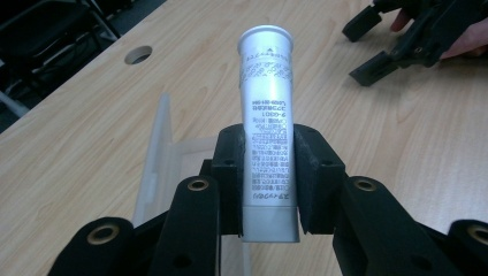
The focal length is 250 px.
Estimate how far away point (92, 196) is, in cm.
26.0
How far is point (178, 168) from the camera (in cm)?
25.5
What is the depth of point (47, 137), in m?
0.33
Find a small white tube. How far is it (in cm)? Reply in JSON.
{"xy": [269, 220], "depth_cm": 8.9}
